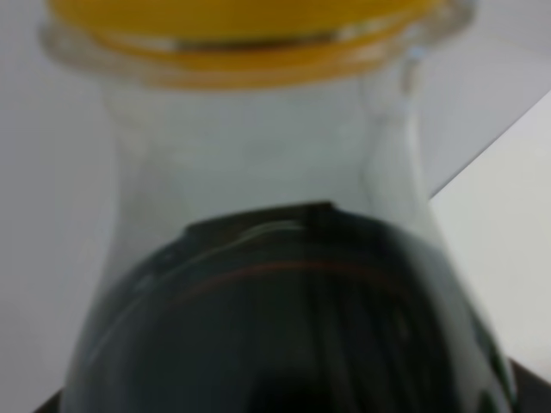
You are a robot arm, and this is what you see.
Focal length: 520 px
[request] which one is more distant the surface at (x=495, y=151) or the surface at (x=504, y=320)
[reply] The surface at (x=495, y=151)
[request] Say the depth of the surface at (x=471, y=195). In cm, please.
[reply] Approximately 36.3 centimeters
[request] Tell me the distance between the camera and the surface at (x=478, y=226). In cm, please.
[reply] Approximately 34.5 centimeters
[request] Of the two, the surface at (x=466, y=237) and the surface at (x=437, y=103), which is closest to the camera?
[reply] The surface at (x=466, y=237)
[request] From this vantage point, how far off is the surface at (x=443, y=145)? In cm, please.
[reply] Approximately 38.5 centimeters
